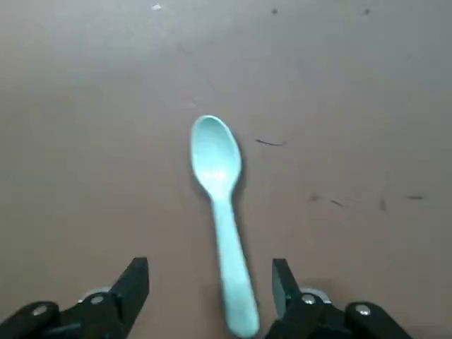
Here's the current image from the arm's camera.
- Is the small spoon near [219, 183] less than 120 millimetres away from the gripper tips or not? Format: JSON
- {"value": true}
